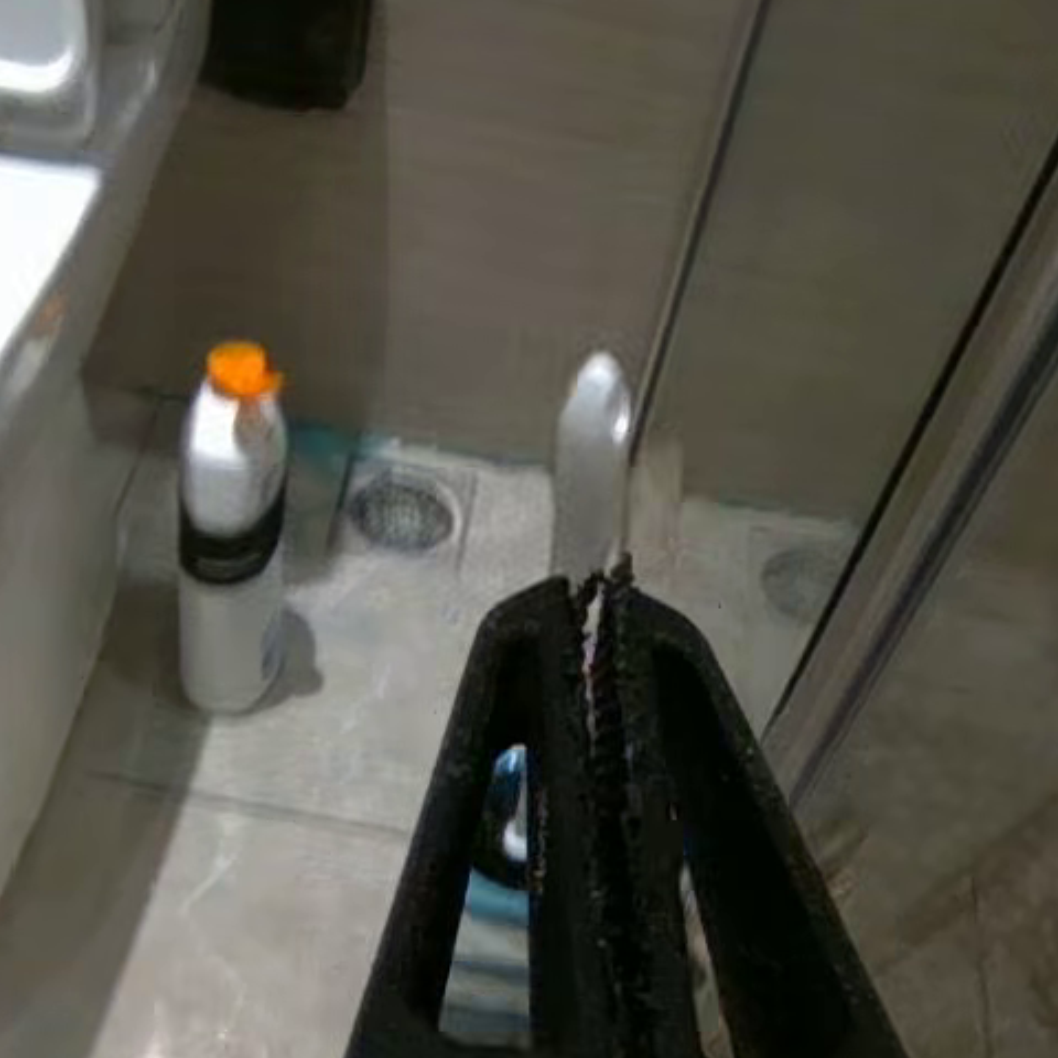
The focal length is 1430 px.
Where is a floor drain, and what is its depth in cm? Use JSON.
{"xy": [402, 512], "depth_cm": 108.2}
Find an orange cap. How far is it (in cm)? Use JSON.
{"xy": [245, 380], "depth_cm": 74.4}
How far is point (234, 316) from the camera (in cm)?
105.2
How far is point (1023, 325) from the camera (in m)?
0.33
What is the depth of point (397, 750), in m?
0.95
